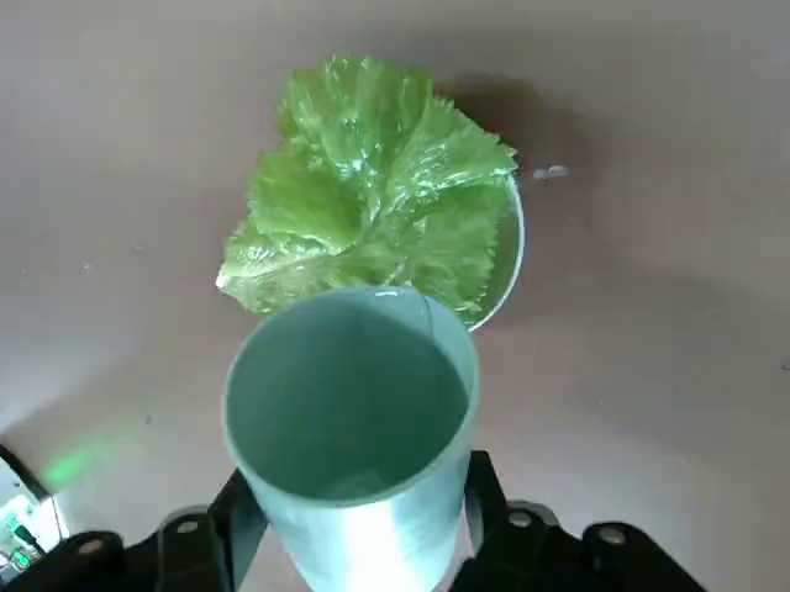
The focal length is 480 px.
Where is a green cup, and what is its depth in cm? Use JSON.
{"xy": [351, 427], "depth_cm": 17.4}
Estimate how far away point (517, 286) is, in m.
0.26
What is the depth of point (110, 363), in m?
0.48
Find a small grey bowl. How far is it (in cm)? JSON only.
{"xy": [511, 248], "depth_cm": 19.9}
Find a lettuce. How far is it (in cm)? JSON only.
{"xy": [370, 185], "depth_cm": 21.0}
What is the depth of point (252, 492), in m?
0.12
